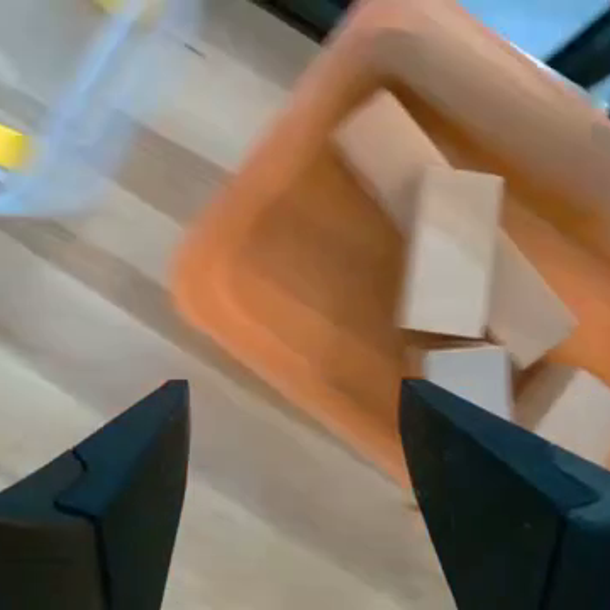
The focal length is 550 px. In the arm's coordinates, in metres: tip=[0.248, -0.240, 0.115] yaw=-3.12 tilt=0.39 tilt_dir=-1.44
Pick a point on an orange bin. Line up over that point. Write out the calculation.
Orange bin: pixel (256, 290)
Where the gripper would land: (288, 356)
Gap right in the image: about -0.014 m
Gap up in the image: about 0.028 m
Image right, in the arm's axes = (cos(yaw), sin(yaw)) = (cos(-3.12), sin(-3.12)) = (-1.000, -0.022)
Image up, in the arm's axes = (-sin(yaw), cos(yaw)) = (0.022, -1.000)
Move = gap right * image right + gap up * image up = -0.014 * (-1.000, -0.022) + 0.028 * (0.022, -1.000) = (0.015, -0.028) m
Goal = tip + move = (0.248, -0.240) + (0.015, -0.028) = (0.263, -0.268) m
Distance to move = sqrt(0.015^2 + (-0.028)^2) = 0.032 m
Lined up before moving (within 0.02 m)? 0.032 >= 0.02, so no
